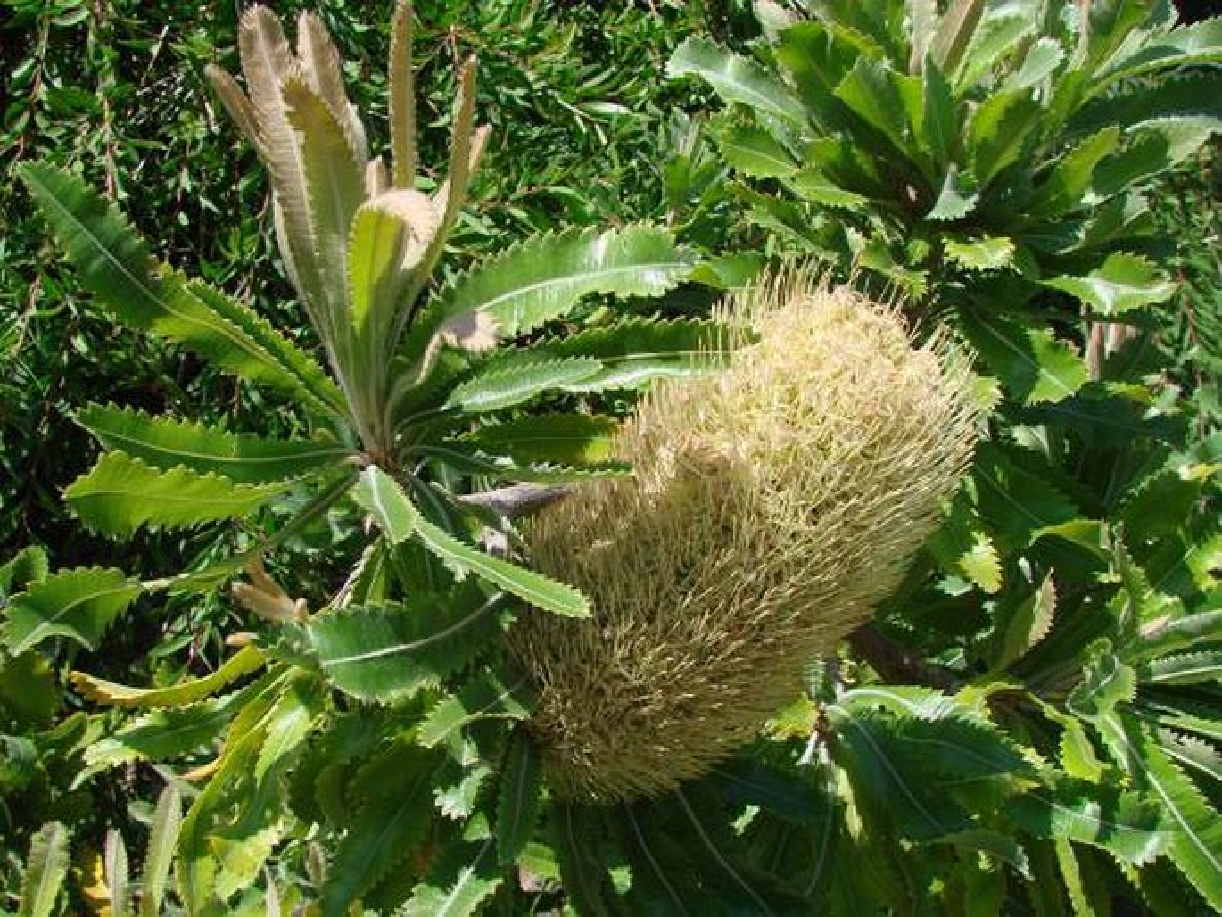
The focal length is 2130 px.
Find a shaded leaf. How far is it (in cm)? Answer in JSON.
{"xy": [206, 448], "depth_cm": 63.5}
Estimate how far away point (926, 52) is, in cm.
77.3
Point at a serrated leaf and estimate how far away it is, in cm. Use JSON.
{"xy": [170, 291], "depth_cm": 62.7}
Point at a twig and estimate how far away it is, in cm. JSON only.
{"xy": [518, 498], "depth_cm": 67.4}
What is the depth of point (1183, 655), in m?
0.800
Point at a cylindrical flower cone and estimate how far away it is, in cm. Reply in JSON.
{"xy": [739, 537], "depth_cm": 60.7}
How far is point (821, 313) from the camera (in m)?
0.638
